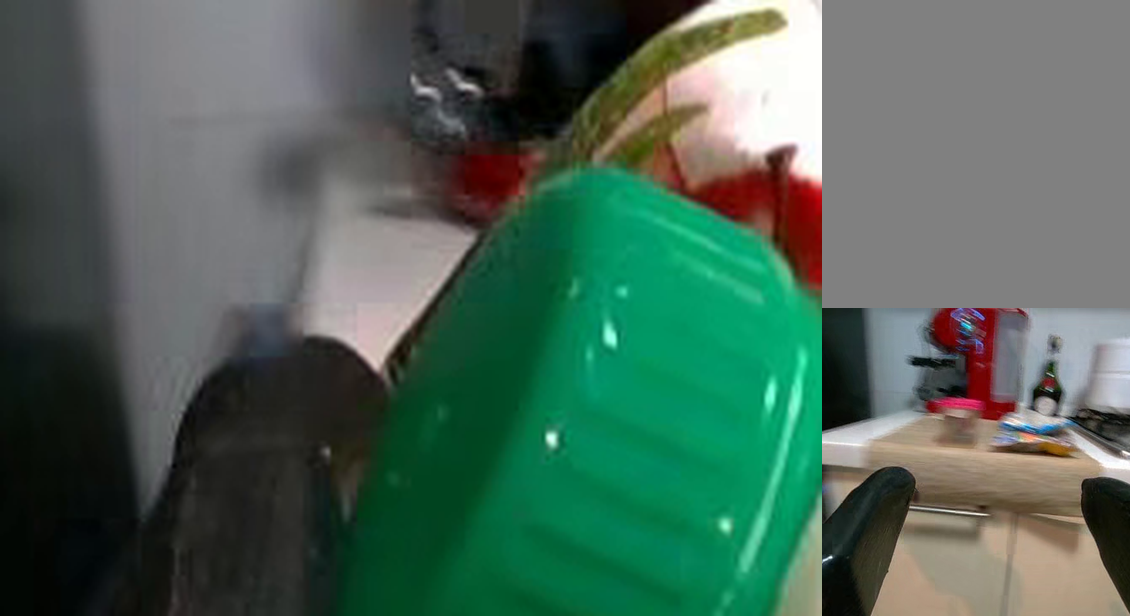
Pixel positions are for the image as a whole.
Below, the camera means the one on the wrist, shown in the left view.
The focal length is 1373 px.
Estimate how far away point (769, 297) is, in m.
0.065
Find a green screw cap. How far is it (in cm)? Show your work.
Location: (594, 439)
Edge pixels: (390, 410), (785, 573)
Size in pixels = √((785 − 390)² + (573 − 410)²) = 427 px
Actual size ≈ 2.1 cm
Distance = focal length × actual size / size in pixels = 1373 × 2.1 / 427 = 6.8 cm
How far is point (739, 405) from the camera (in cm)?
6.3
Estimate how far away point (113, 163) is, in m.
0.878
